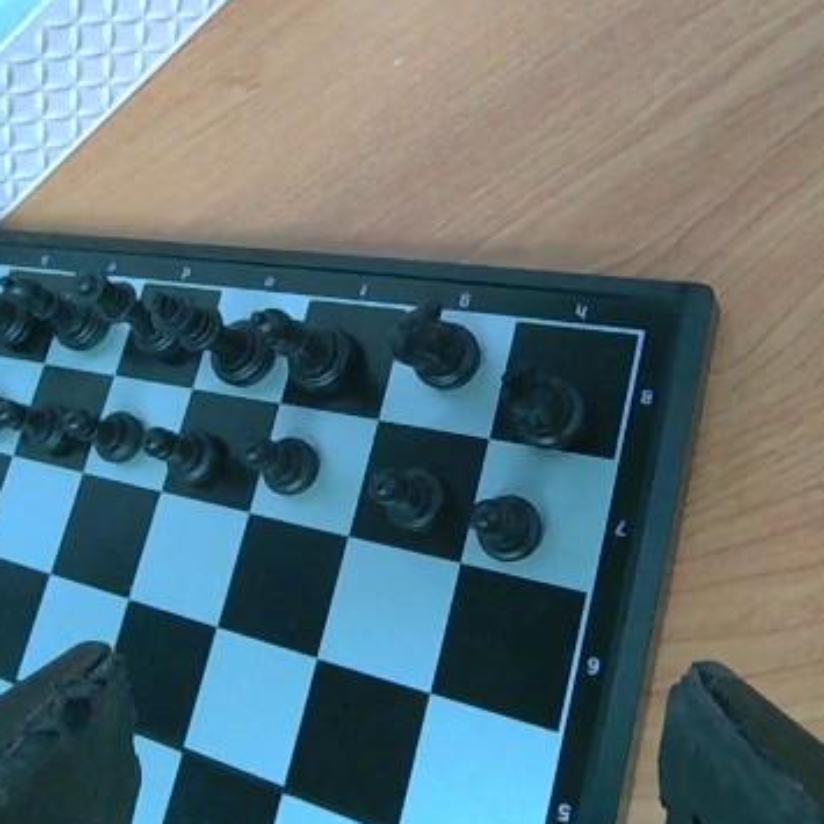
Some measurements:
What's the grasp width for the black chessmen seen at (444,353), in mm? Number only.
16
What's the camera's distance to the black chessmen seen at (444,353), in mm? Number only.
225
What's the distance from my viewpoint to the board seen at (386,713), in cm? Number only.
21.8
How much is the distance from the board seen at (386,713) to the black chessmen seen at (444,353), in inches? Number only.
3.5
